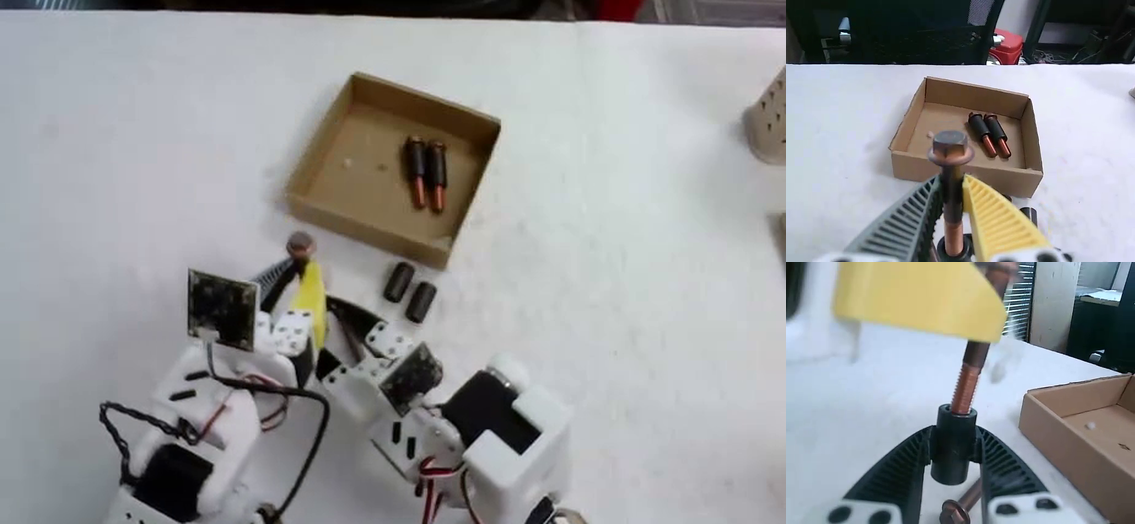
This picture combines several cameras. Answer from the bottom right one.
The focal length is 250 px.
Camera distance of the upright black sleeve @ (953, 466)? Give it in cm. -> About 12.0 centimetres.
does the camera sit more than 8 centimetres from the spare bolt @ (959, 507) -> Yes.
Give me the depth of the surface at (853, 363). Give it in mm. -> About 401 millimetres.
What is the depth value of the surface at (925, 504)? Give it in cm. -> About 18.3 centimetres.
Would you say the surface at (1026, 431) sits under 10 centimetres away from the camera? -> No.
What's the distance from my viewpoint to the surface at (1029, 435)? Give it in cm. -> About 24.0 centimetres.
